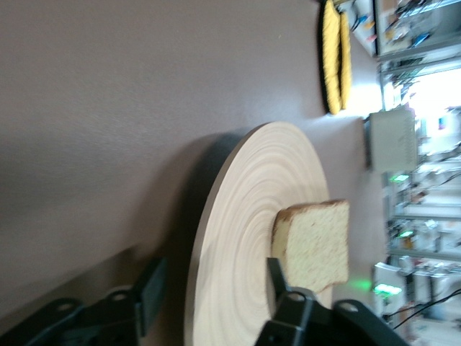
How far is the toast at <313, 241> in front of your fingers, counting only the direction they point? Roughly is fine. Close to 17 cm.
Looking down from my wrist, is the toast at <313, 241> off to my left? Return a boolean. False
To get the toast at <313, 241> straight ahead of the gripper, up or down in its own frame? It's down in the gripper's frame.
